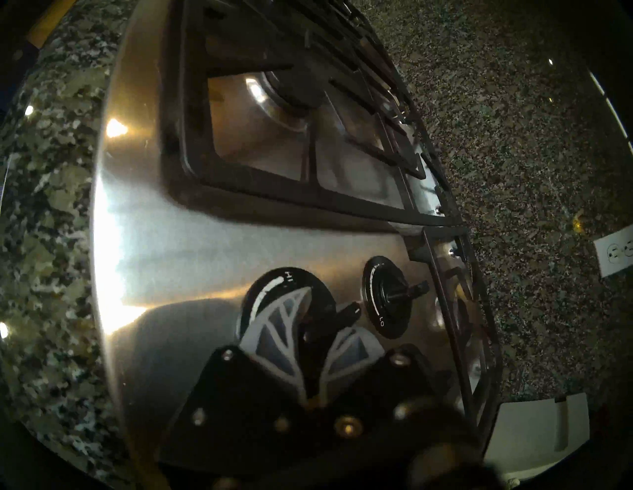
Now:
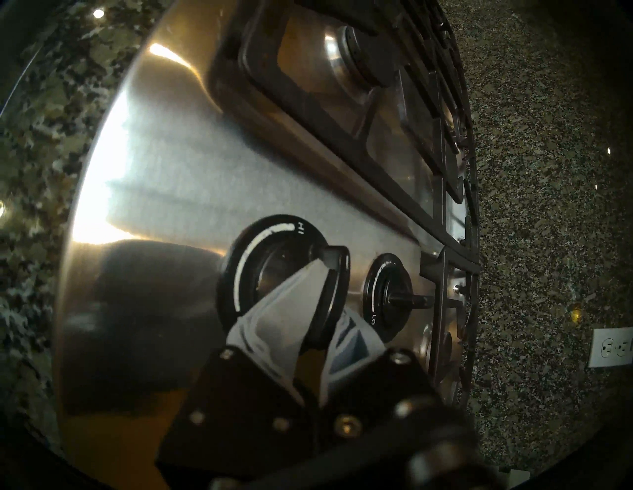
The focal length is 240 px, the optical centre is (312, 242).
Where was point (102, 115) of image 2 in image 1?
[88, 255]
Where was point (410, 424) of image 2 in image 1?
on the gripper
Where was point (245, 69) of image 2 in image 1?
[192, 174]
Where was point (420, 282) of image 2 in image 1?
[413, 267]
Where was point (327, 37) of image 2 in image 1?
[249, 80]
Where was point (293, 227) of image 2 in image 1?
[282, 279]
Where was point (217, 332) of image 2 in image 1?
hidden
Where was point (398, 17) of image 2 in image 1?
[307, 34]
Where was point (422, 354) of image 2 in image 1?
[441, 326]
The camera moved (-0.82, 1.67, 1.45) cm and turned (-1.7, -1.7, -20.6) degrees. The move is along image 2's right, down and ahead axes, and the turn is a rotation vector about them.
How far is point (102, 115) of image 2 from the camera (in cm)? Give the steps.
Same point in image 1: (88, 255)
Lens distortion: too large to triangulate
Depth: about 6.7 cm
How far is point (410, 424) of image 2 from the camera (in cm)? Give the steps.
Same point in image 1: it moves with the camera, so can't triangulate
Depth: about 5.0 cm
